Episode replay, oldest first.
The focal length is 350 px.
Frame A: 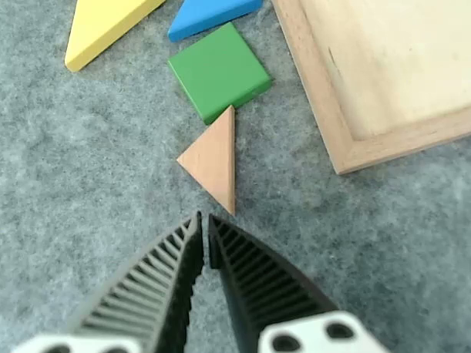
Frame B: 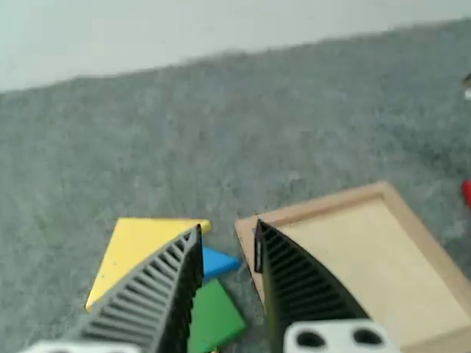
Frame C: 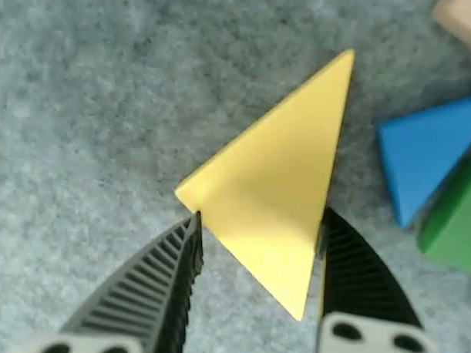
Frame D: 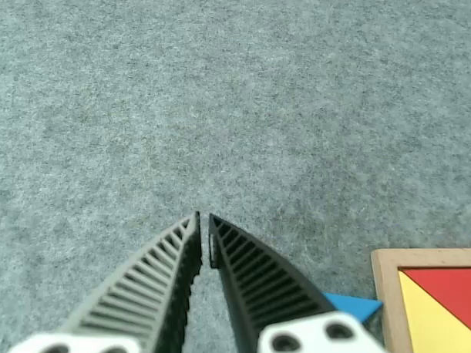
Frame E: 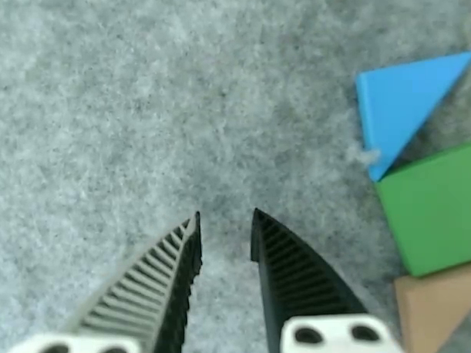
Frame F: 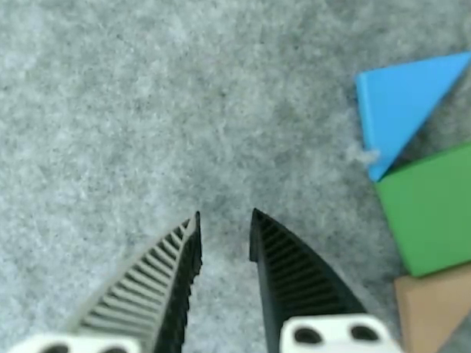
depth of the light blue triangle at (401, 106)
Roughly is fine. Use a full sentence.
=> The light blue triangle at (401, 106) has a depth from the camera of 4 in.
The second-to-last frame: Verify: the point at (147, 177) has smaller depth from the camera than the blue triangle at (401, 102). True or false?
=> false
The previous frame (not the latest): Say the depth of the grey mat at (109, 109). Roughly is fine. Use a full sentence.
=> The distance from the camera to the grey mat at (109, 109) is 5 in.
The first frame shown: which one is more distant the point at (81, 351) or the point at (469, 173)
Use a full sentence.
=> Comparing how far the point at (81, 351) and the point at (469, 173) are from the camera, the farther is the point at (469, 173).
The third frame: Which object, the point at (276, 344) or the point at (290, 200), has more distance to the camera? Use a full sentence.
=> Between the point at (276, 344) and the point at (290, 200), the greater distance from the camera belongs to the point at (276, 344).
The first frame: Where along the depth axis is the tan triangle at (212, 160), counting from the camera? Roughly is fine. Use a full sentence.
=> The tan triangle at (212, 160) sits 6 in from the camera.
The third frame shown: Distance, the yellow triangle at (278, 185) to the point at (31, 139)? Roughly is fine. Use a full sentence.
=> The distance separating the yellow triangle at (278, 185) and the point at (31, 139) is roughly 3 in.
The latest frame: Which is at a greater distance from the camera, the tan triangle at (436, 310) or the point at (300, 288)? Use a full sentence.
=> Between the tan triangle at (436, 310) and the point at (300, 288), the greater distance from the camera belongs to the tan triangle at (436, 310).
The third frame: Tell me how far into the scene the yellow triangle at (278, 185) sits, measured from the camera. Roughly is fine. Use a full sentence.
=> The camera is separated from the yellow triangle at (278, 185) by 4 in.
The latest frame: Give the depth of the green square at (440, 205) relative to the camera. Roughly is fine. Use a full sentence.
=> The green square at (440, 205) is at a depth of 4 in.
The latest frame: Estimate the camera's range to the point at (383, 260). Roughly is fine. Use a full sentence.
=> The point at (383, 260) sits 5 in from the camera.
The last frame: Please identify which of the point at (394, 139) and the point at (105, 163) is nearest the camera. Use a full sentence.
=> From the camera's viewpoint, the closer of the point at (394, 139) and the point at (105, 163) is the point at (394, 139).
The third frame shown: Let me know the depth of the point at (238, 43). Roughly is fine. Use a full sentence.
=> Measured from the camera, the point at (238, 43) is 4 in away.
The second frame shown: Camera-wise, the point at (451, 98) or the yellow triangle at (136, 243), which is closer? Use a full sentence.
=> Between the point at (451, 98) and the yellow triangle at (136, 243), the one closer to the camera is the yellow triangle at (136, 243).
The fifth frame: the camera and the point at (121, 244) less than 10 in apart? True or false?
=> true
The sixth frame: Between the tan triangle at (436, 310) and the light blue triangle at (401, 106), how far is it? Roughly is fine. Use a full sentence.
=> Measured in 3D, the distance from the light blue triangle at (401, 106) to the tan triangle at (436, 310) is 3 in.
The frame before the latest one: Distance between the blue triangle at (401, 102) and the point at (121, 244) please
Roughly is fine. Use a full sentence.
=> Measured point to point, the blue triangle at (401, 102) and the point at (121, 244) are 4 in apart.
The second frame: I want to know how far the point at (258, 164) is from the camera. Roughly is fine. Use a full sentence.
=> Relative to the camera, the point at (258, 164) sits at a depth of 12 in.
